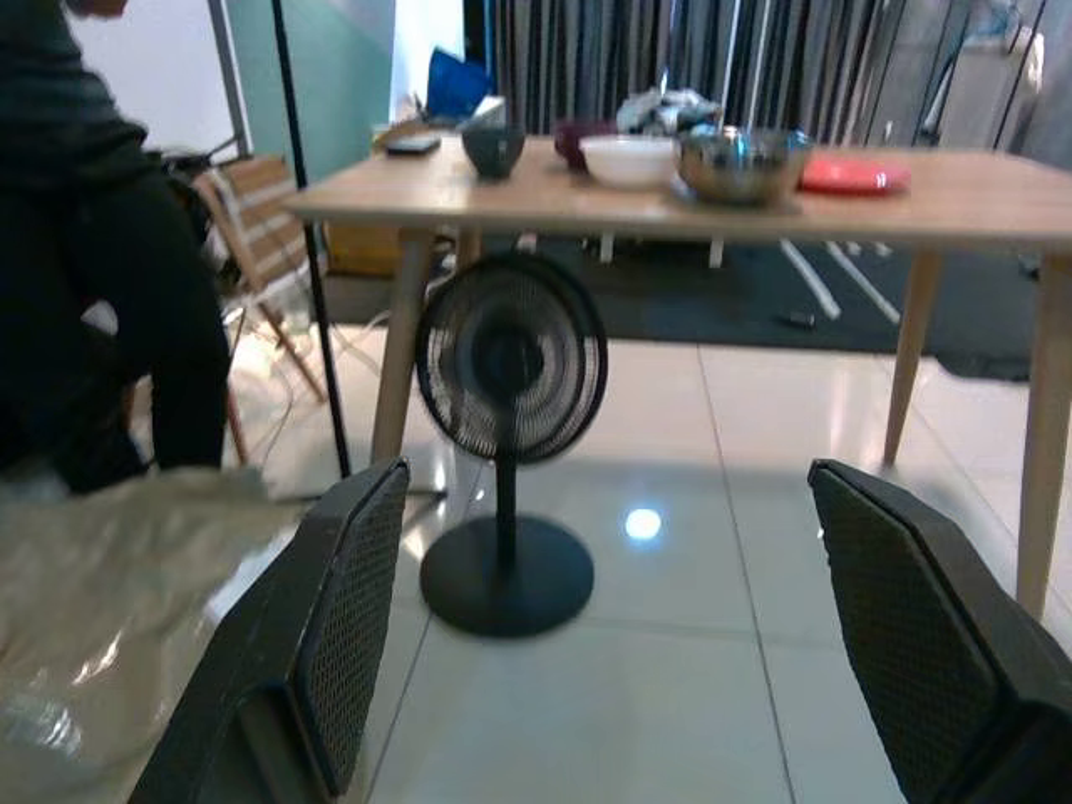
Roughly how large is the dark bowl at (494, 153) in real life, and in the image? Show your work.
Actual size ≈ 7.2 cm
Edges: (466, 153), (520, 153)
Apparent size = 520 − 466 = 54 px
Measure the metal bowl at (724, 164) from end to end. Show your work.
Actual size ≈ 14.9 cm
Edges: (678, 162), (802, 169)
Apparent size = √((802 − 678)² + (169 − 162)²) = 124 px
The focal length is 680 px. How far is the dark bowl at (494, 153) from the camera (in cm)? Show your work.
Depth = focal length × actual size ÷ apparent size = 680 × 7.2 ÷ 54 = 90.7 cm
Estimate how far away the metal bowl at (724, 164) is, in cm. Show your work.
Depth = focal length × actual size ÷ apparent size = 680 × 14.9 ÷ 124 = 81.7 cm
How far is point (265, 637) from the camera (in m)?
0.066
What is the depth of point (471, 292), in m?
0.926
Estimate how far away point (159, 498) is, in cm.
82.1
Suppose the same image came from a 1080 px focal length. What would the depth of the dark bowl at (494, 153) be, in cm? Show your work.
Depth = focal length × actual size ÷ apparent size = 1080 × 7.2 ÷ 54 = 144.0 cm
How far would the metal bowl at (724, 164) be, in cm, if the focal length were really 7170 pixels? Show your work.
Depth = focal length × actual size ÷ apparent size = 7170 × 14.9 ÷ 124 = 861.6 cm
